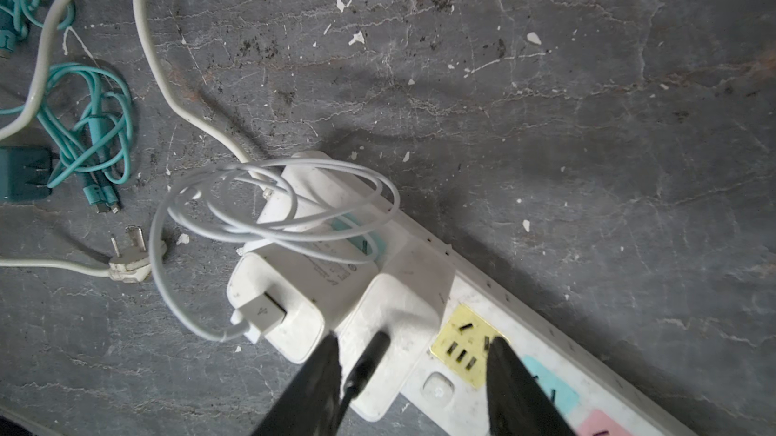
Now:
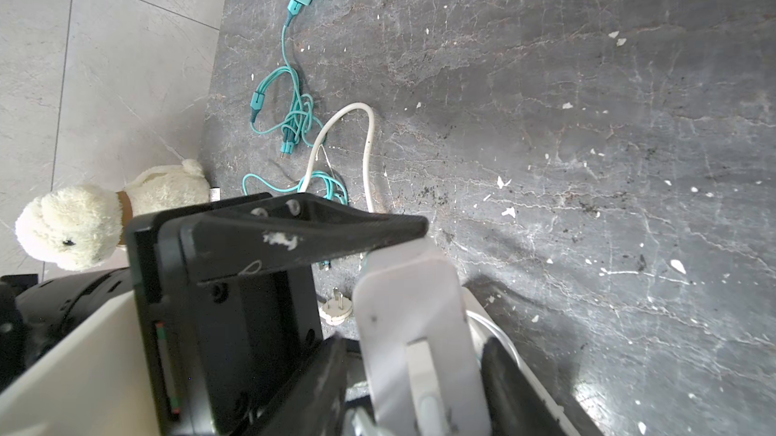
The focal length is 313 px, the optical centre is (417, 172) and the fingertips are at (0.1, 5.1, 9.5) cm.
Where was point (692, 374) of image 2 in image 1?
[560, 146]
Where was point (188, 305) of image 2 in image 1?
out of view
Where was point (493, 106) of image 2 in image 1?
out of view
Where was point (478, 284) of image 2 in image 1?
[335, 143]
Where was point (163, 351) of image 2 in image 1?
out of view
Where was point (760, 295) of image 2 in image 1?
[603, 41]
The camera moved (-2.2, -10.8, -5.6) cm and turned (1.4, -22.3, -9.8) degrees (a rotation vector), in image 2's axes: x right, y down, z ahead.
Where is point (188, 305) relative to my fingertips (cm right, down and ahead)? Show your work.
In image 1: out of view, so can't triangulate
Depth by eye ≈ 9.8 cm
Right of the camera ≈ -7.2 cm
Down from the camera ≈ 3.9 cm
Offset = (right, down, depth) - fingertips = (-7.2, 3.9, 9.8) - (0.1, 5.1, 9.5) = (-7.3, -1.2, 0.3) cm
Between the fingers? no
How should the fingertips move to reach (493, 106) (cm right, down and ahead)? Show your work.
In image 1: out of view, so can't triangulate
Depth by eye ≈ 27.2 cm
Right of the camera ≈ 6.6 cm
Down from the camera ≈ -5.4 cm
Offset = (right, down, depth) - fingertips = (6.6, -5.4, 27.2) - (0.1, 5.1, 9.5) = (6.5, -10.5, 17.7) cm
Between the fingers? no
